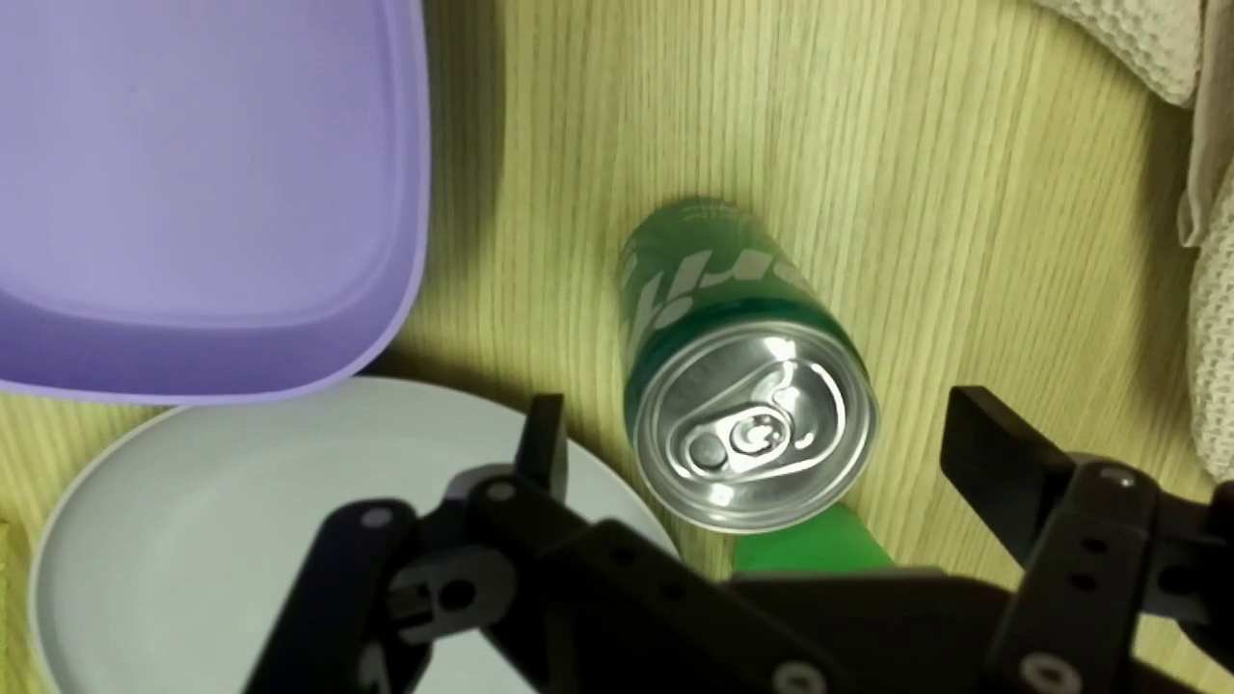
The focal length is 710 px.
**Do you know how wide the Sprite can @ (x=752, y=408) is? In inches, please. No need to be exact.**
Somewhere near 2 in.

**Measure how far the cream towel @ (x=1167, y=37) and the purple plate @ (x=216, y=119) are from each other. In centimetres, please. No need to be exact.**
The distance is about 29 cm.

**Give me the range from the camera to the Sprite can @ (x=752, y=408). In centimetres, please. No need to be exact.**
The depth is 15 cm.

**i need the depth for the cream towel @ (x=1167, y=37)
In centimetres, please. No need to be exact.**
The camera is 21 cm from the cream towel @ (x=1167, y=37).

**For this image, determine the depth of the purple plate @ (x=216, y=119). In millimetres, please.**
The camera is 220 mm from the purple plate @ (x=216, y=119).

